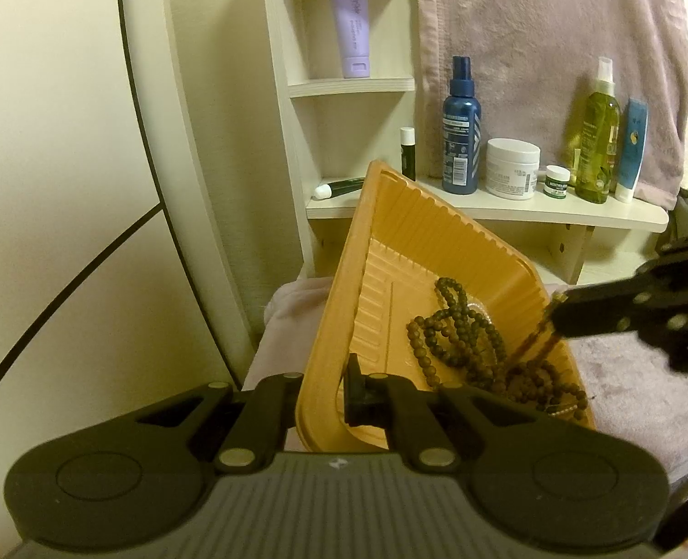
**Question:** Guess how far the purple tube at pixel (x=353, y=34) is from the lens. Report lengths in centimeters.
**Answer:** 26.8 centimeters

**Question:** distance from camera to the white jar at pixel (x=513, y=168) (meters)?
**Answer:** 0.317 meters

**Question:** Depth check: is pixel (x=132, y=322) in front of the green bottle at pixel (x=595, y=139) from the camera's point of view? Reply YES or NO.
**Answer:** NO

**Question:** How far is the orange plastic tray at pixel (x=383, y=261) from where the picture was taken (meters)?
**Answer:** 0.303 meters

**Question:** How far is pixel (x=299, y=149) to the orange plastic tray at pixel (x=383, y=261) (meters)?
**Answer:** 0.144 meters

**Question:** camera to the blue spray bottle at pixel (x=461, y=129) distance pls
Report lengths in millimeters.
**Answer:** 311 millimeters

